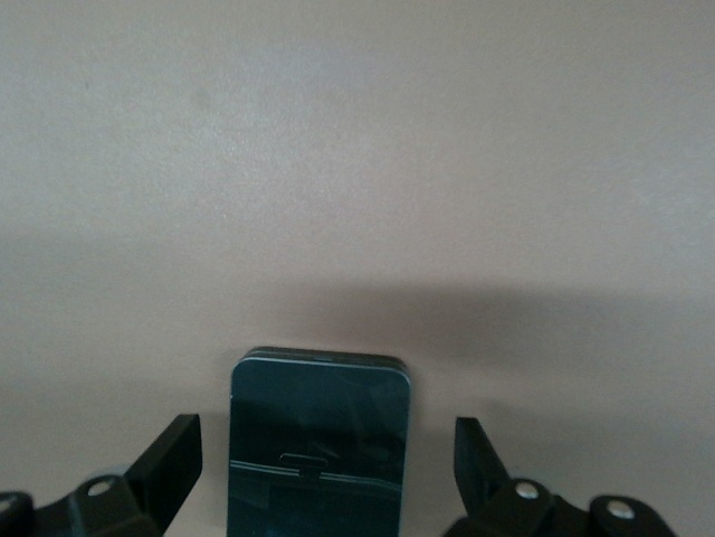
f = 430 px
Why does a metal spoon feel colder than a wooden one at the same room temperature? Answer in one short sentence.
Metal conducts heat away from your hand faster than wood does.
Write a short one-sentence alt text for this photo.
A dark phone lies on a pale surface between two black gripper fingers.
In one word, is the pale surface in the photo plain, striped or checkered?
Plain
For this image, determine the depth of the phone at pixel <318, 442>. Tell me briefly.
Looks like 17.1 centimeters.
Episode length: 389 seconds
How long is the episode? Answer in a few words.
389 seconds
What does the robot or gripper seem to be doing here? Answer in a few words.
Reaching to grasp a phone
